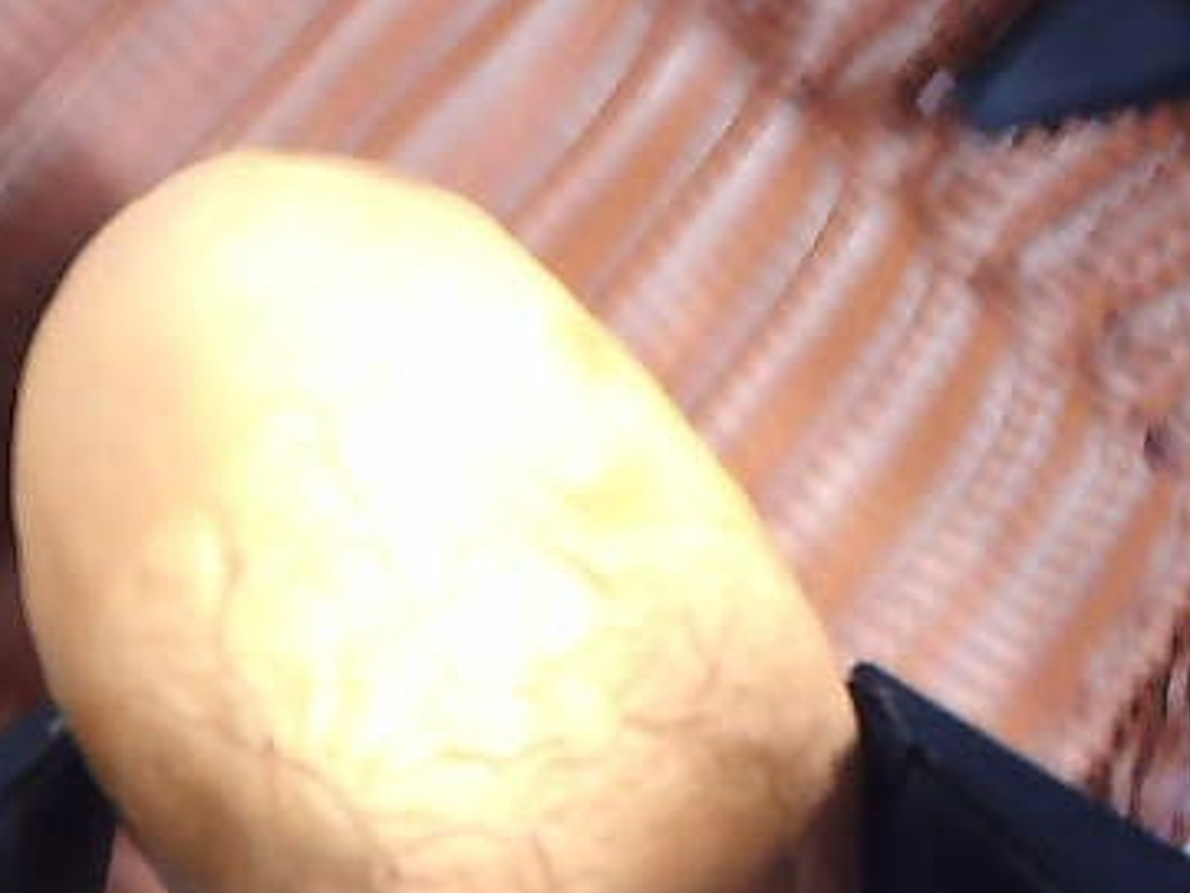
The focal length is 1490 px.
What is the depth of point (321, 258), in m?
0.105
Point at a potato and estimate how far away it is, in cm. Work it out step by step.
Location: (446, 687)
Edges: (163, 875), (707, 452)
Apparent span = sqrt((707 - 163)**2 + (875 - 452)**2) = 689 px
Real span ~ 4.9 cm
Depth = focal length * real span / apparent span = 1490 * 4.9 / 689 = 10.6 cm
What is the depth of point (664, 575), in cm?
10.3
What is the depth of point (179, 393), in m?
0.102
